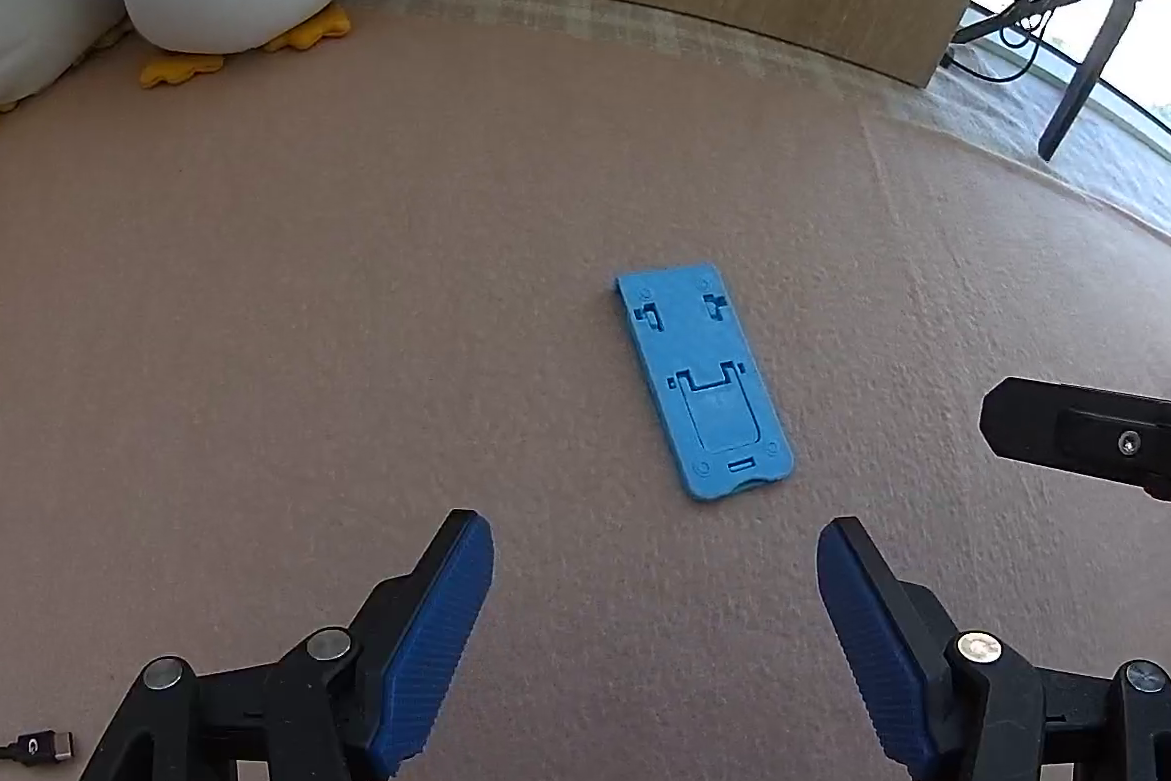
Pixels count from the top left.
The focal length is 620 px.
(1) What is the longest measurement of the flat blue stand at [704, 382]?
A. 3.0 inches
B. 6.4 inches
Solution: A
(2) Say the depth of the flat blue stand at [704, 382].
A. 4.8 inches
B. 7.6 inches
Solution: B
